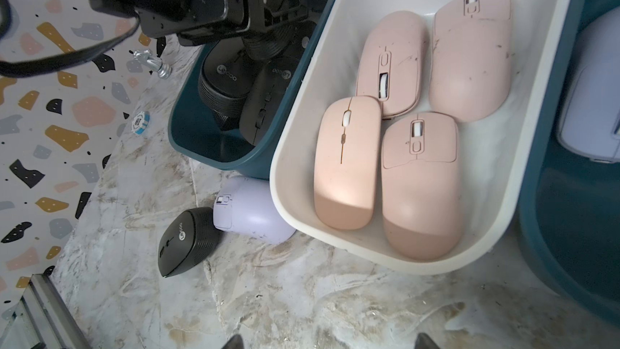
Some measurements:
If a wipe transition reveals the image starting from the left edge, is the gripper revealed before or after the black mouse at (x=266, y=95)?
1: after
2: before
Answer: 1
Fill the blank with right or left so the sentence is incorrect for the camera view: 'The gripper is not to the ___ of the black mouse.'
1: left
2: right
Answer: 2
